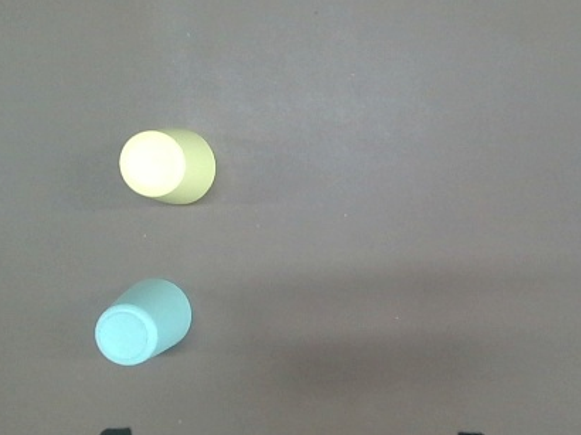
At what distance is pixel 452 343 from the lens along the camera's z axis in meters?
0.550

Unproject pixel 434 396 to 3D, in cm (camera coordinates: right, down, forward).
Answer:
(15.1, 18.7, 55.5)

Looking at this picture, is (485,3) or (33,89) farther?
(33,89)

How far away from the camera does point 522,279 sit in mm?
540

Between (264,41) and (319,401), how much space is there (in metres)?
0.369

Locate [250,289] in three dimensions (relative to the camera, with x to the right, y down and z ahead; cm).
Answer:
(-4.0, 7.5, 56.5)

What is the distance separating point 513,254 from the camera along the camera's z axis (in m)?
0.539

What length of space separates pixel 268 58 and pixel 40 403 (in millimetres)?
431

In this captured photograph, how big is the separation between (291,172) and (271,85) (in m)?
0.087

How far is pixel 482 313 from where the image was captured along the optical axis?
546 mm

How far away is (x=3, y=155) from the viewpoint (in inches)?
22.74

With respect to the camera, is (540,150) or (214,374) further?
(214,374)

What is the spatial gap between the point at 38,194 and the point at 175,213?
13.9cm

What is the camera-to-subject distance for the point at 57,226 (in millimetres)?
578

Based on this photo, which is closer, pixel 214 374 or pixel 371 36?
pixel 371 36

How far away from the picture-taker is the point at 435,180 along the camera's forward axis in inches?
21.34

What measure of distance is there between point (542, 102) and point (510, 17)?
0.088m

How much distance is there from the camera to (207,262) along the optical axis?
568 mm

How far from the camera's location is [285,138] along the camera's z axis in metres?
0.553

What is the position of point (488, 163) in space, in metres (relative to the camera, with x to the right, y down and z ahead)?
(0.198, -0.054, 0.536)

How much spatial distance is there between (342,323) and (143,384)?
219mm
